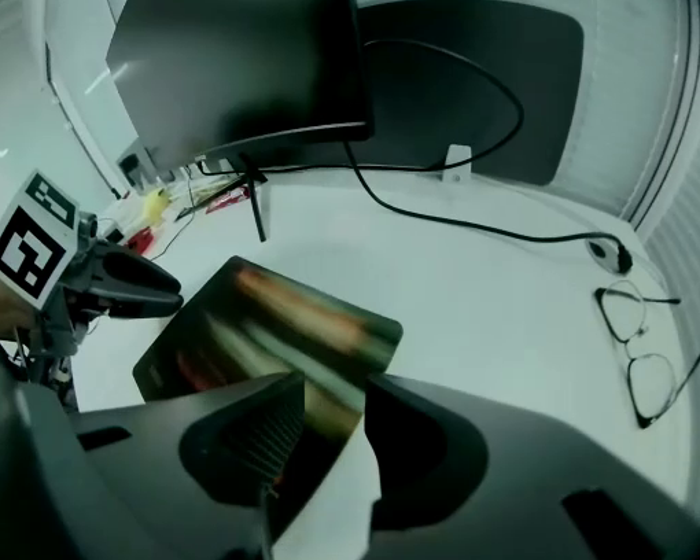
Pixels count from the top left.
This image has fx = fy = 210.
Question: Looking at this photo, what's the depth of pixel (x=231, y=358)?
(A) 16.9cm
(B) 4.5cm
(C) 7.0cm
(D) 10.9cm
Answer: A

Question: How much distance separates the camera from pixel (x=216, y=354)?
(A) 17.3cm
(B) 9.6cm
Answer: A

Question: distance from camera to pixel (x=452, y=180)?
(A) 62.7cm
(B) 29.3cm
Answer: B

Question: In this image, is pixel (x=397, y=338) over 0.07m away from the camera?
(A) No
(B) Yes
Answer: B

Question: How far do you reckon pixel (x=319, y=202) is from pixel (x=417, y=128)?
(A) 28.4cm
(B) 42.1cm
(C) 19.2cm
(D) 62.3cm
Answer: C

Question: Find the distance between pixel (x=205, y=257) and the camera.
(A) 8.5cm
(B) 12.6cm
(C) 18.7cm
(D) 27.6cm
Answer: D

